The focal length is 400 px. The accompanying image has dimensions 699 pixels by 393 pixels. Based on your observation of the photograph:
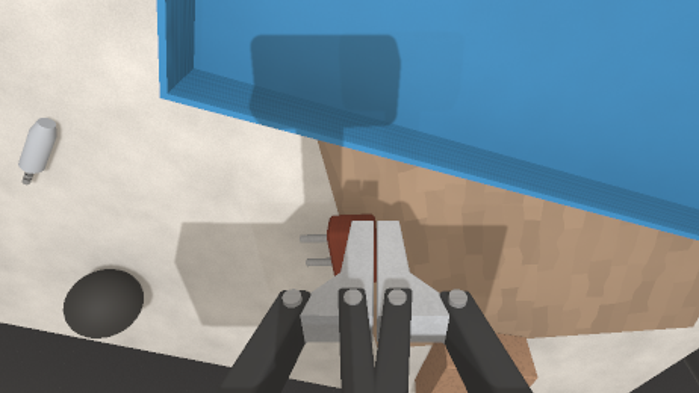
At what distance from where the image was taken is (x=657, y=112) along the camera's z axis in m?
0.166

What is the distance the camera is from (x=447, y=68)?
0.533ft

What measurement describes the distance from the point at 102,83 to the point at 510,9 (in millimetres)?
175

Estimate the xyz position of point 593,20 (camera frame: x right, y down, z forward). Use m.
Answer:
(0.094, -0.068, 0.145)

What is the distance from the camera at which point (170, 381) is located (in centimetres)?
212.7

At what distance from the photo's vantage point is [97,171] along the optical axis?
21.6 cm

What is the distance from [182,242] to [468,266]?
0.171 m

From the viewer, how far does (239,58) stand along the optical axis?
0.551 ft

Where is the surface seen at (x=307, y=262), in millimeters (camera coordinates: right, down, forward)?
(-23, 37, 232)

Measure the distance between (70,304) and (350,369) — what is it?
0.711 feet

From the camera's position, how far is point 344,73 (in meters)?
0.168

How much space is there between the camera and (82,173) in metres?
0.218

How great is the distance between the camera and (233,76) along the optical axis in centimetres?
17.3
